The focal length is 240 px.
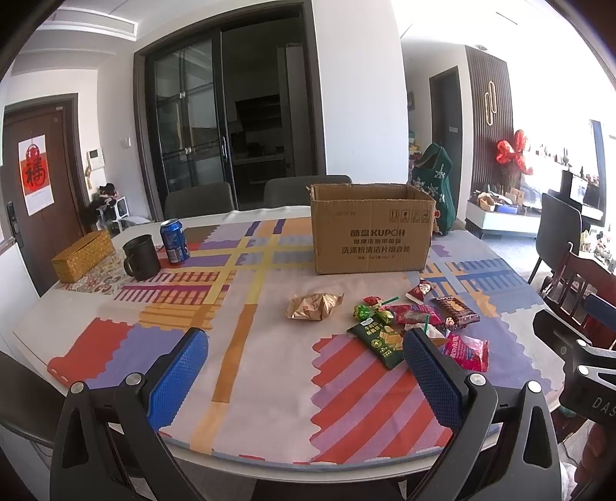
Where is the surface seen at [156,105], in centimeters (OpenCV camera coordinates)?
(-127.0, -134.2, 139.3)

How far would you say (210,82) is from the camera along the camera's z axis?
1332 mm

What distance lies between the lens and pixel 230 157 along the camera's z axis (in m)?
1.64

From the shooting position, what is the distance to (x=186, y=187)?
1.80 metres

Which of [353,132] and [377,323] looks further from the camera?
[353,132]

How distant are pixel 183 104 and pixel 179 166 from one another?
54.7 cm

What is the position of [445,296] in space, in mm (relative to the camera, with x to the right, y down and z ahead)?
(253, 62, 371)

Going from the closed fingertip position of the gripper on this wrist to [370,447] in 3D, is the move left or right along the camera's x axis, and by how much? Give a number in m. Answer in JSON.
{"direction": "right", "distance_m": 0.065}

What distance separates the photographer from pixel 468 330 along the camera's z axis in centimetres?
29.2

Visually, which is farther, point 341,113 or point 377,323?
point 341,113

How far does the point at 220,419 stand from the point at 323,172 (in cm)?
157.9

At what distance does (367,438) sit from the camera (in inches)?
7.30

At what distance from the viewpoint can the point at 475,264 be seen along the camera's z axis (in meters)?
0.45

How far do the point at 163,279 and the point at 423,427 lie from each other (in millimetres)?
575

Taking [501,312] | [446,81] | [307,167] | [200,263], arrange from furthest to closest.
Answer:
[446,81]
[307,167]
[200,263]
[501,312]

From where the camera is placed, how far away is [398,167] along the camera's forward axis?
4.936 ft

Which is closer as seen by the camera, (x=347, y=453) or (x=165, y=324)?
(x=347, y=453)

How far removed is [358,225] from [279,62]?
71.06 inches

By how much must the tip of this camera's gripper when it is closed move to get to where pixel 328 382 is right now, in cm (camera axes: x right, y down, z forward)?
(2.8, 10.9, 12.6)

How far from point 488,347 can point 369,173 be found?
4.972ft

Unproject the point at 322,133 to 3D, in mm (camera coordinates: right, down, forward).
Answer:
(113, -864, 1421)

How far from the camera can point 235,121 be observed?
3.21 meters

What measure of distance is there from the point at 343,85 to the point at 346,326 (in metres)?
1.57

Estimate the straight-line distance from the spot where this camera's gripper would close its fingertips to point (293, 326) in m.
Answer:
0.23

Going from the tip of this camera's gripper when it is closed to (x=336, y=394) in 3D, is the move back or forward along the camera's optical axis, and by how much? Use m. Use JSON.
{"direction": "forward", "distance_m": 0.110}

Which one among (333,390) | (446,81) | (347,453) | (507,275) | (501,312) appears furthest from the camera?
(446,81)

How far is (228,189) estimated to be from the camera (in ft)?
3.40
